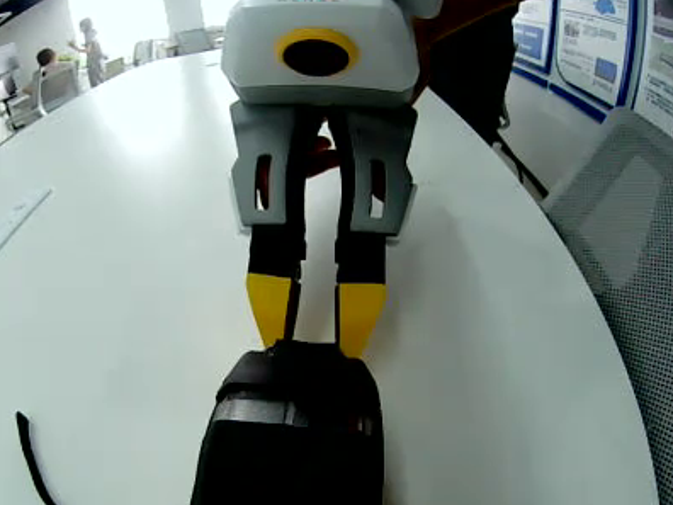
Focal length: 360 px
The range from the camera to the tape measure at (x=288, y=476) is 6 centimeters.
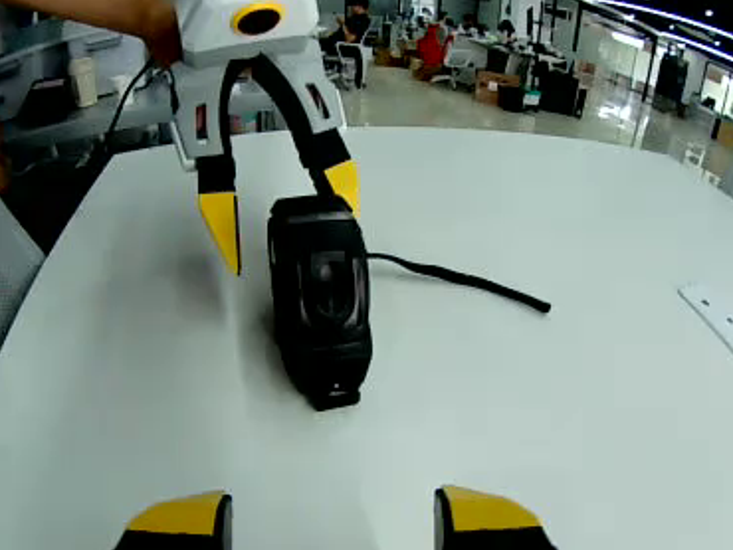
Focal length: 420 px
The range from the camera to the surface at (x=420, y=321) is 27 centimeters.
